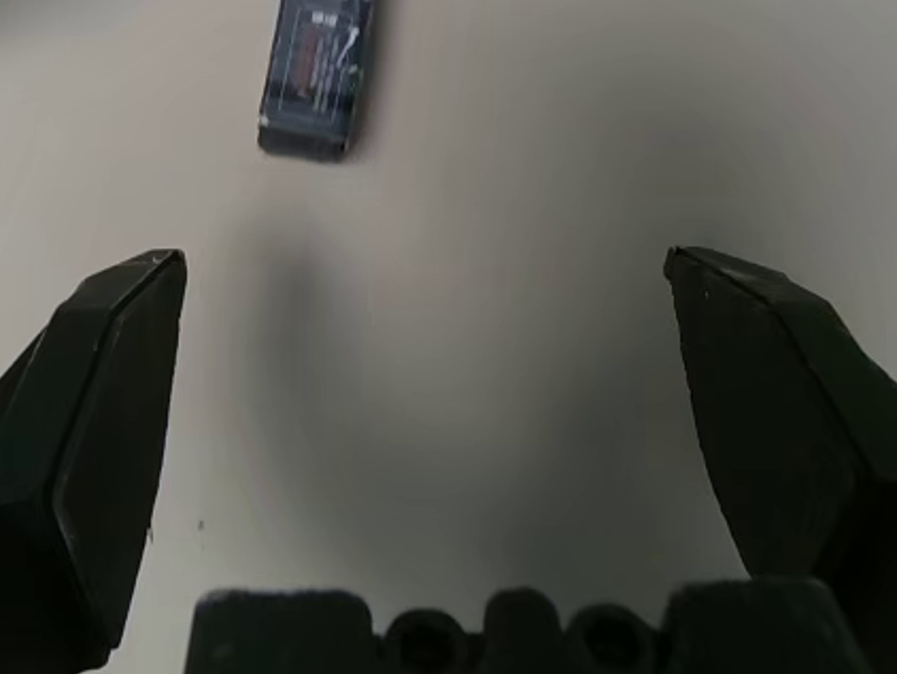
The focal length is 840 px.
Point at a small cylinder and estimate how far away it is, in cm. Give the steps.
Position in the image: (319, 62)
Opposite edges: (275, 29), (371, 45)
Apparent size = sqrt((371 - 275)^2 + (45 - 29)^2) = 97 px
Real size ≈ 1.7 cm
Depth = focal length * real size / apparent size = 840 * 1.7 / 97 = 14.7 cm
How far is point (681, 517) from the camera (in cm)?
15.5
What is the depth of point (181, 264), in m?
0.121
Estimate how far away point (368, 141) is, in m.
0.156
